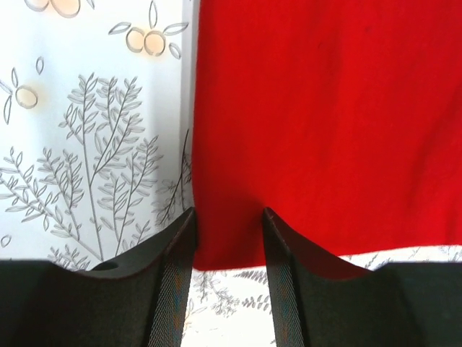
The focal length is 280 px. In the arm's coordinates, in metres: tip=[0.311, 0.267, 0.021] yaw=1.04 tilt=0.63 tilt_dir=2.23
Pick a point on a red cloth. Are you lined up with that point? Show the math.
Red cloth: pixel (328, 116)
Where the gripper would land if it went straight down: (228, 213)
Gap right in the image ≈ 0.052 m
Gap up in the image ≈ 0.050 m
Image right, in the arm's axes = (cos(yaw), sin(yaw)) = (cos(1.04), sin(1.04)) = (0.506, 0.862)
Image up, in the arm's axes = (-sin(yaw), cos(yaw)) = (-0.862, 0.506)
Move = gap right · image right + gap up · image up = 0.052 · (0.506, 0.862) + 0.050 · (-0.862, 0.506) = (-0.017, 0.070) m
Target = tip + move = (0.311, 0.267) + (-0.017, 0.070) = (0.294, 0.337) m
Distance to move = √((-0.017)² + 0.070²) = 0.072 m
Lined up (within 0.02 m)? 0.072 ≥ 0.02, so no
